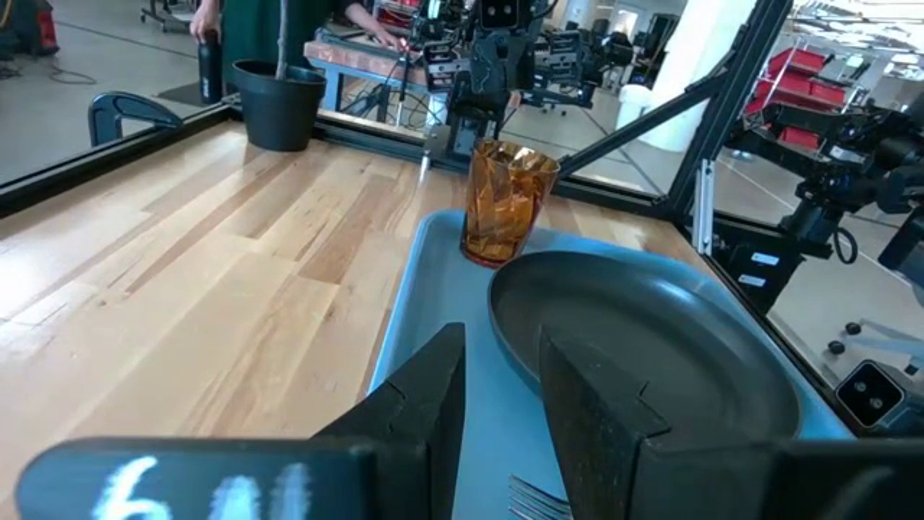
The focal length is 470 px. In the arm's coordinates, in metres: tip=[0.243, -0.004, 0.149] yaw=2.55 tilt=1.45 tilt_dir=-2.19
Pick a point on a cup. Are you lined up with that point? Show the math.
Cup: at (511, 172)
Spot straight below the gripper: below the picture
Offset right in the picture ≈ 0.045 m
Offset up in the picture ≈ 0.349 m
Picture right, in the arm's axes = (cos(yaw), sin(yaw)) = (cos(2.55), sin(2.55)) = (-0.830, 0.558)
Picture up, in the arm's axes = (-sin(yaw), cos(yaw)) = (-0.558, -0.830)
Move = offset right × picture right + offset up × picture up = 0.045 × (-0.830, 0.558) + 0.349 × (-0.558, -0.830) = (-0.232, -0.265) m
New position = tip + move = (0.243, -0.004) + (-0.232, -0.265) = (0.011, -0.269) m
Length of the move = √((-0.232)² + (-0.265)²) = 0.352 m
Lined up (within 0.02 m)? 0.352 ≥ 0.02, so no
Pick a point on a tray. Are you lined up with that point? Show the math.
Tray: at (443, 282)
Spot straight below the gripper: below the picture
Offset right in the picture ≈ 0.002 m
Offset up in the picture ≈ 0.305 m
Picture right, in the arm's axes = (cos(yaw), sin(yaw)) = (cos(2.55), sin(2.55)) = (-0.830, 0.558)
Picture up, in the arm's axes = (-sin(yaw), cos(yaw)) = (-0.558, -0.830)
Move = offset right × picture right + offset up × picture up = 0.002 × (-0.830, 0.558) + 0.305 × (-0.558, -0.830) = (-0.172, -0.252) m
New position = tip + move = (0.243, -0.004) + (-0.172, -0.252) = (0.071, -0.256) m
Length of the move = √((-0.172)² + (-0.252)²) = 0.305 m
Lined up (within 0.02 m)? 0.305 ≥ 0.02, so no
